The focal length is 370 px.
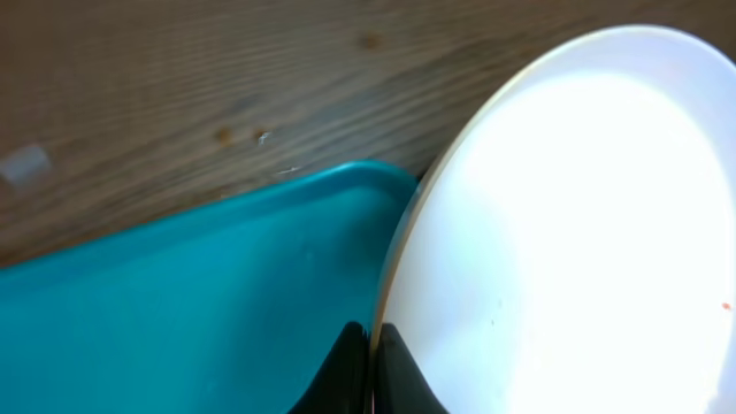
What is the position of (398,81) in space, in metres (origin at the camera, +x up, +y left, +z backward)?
(0.089, -0.020, -0.260)

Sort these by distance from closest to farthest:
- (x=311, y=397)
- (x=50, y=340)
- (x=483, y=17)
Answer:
(x=311, y=397) < (x=50, y=340) < (x=483, y=17)

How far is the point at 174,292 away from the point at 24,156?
12.1 centimetres

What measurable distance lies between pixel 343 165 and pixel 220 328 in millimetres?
129

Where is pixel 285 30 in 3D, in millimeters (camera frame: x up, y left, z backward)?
(120, 57, -250)

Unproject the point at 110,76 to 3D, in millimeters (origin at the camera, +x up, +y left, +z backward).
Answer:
(83, 163, -233)

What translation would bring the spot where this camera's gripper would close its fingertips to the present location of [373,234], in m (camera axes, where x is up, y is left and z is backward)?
(0.016, -0.003, -0.155)

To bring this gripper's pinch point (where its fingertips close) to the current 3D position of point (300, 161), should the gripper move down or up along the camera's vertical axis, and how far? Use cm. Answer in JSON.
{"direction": "up", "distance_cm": 6.5}

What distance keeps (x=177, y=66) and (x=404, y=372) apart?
24.7 cm

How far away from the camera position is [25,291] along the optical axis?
21.9 centimetres

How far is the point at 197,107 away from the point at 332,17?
4.31 inches

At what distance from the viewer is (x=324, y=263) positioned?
24.5 centimetres

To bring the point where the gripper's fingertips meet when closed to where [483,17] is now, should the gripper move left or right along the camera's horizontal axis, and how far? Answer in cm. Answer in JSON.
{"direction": "right", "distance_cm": 8.4}

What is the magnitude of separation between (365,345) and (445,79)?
22.6 cm

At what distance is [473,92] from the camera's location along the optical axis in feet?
0.875

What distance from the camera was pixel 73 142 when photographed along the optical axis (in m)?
0.228

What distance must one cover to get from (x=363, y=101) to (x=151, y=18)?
14.6cm

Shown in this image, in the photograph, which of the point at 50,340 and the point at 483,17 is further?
the point at 483,17

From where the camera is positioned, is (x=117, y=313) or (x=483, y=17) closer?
(x=117, y=313)

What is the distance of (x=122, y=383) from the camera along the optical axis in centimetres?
22.3

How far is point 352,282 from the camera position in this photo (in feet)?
0.808

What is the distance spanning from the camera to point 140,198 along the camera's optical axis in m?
0.232

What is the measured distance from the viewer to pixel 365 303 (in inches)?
9.71

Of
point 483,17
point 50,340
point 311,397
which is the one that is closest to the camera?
point 311,397

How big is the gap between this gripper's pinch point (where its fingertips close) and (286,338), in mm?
160

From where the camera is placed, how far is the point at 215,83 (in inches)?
9.52
